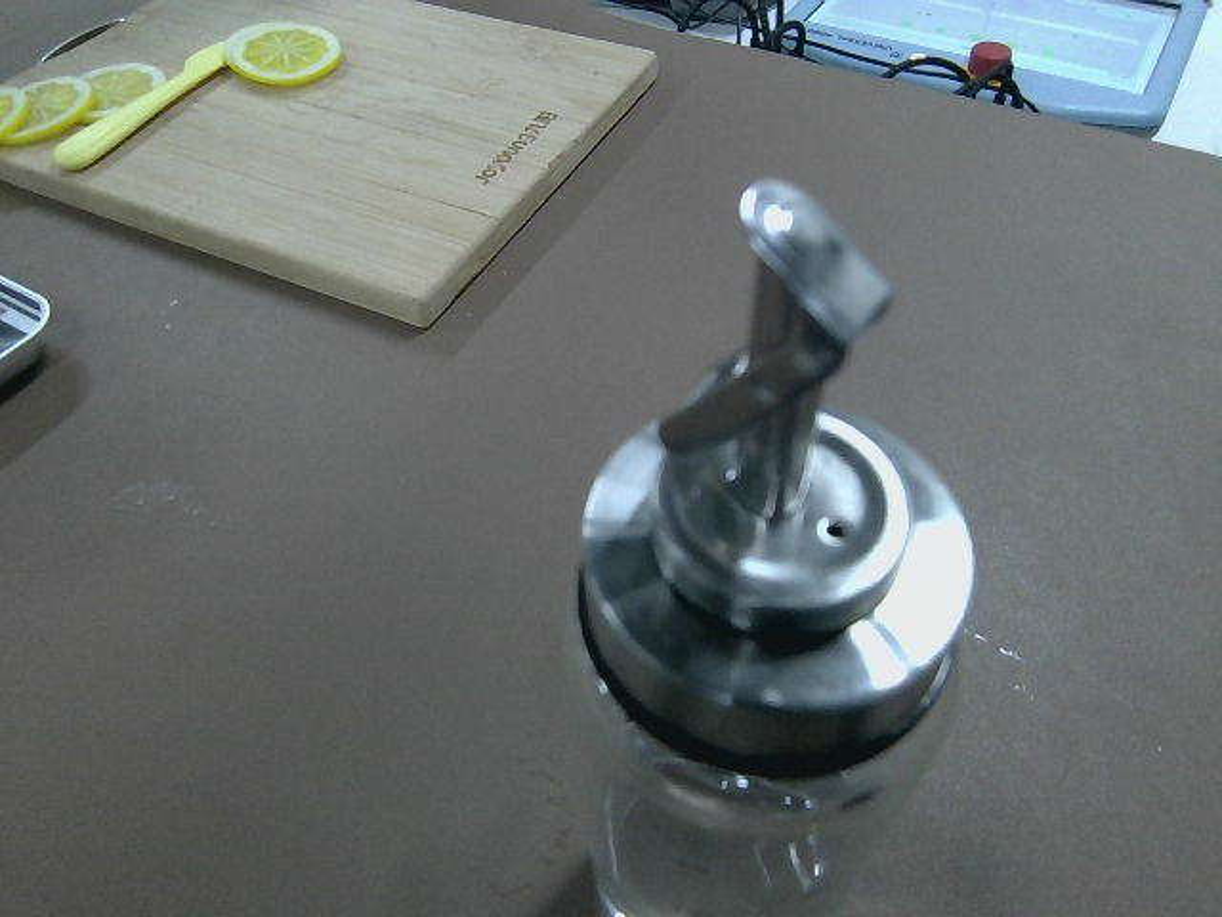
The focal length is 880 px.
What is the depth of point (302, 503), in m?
0.325
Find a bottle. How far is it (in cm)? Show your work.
Location: (774, 591)
Edge pixels: (583, 536), (972, 578)
Size in the image = √((972 − 583)² + (578 − 536)²) = 391 px
Real size ≈ 4.9 cm
Depth = focal length × real size ÷ size in the image = 880 × 4.9 ÷ 391 = 11.0 cm
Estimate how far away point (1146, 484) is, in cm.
32.0
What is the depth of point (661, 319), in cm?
38.3
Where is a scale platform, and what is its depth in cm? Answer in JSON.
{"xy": [1096, 62], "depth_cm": 65.7}
